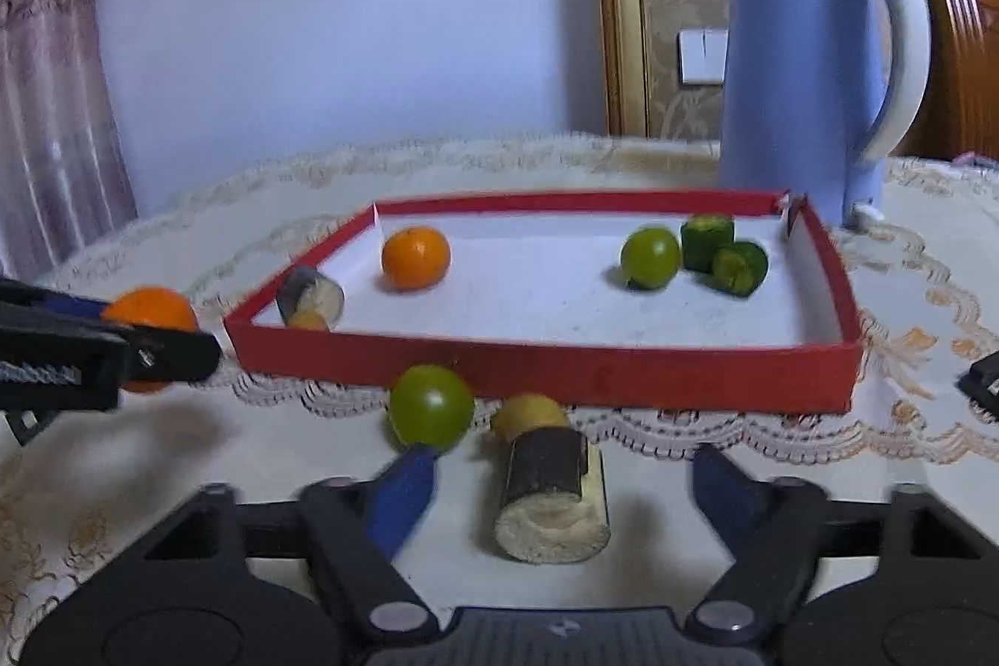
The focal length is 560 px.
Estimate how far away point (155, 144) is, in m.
1.067
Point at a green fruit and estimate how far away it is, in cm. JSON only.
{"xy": [430, 407], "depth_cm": 20.6}
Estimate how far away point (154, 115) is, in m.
1.032
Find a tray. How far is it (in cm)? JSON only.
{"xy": [530, 309], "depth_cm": 31.2}
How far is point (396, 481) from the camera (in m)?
0.107
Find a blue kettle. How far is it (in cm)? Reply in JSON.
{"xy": [815, 117], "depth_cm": 36.6}
